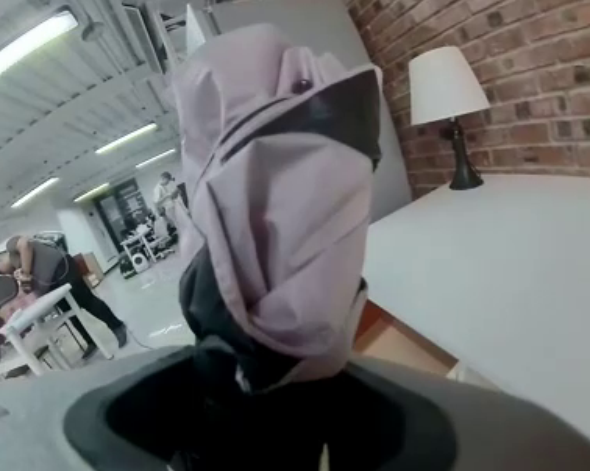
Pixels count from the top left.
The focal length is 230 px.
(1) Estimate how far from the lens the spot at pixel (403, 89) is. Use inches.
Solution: 29.4
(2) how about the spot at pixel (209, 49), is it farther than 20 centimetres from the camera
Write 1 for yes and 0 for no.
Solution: 0
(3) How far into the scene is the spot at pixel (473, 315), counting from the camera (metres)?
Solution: 0.246
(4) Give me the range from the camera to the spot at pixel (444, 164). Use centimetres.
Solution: 75.8
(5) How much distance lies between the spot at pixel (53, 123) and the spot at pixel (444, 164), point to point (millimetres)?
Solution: 4130
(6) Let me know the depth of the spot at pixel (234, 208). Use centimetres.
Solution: 6.9
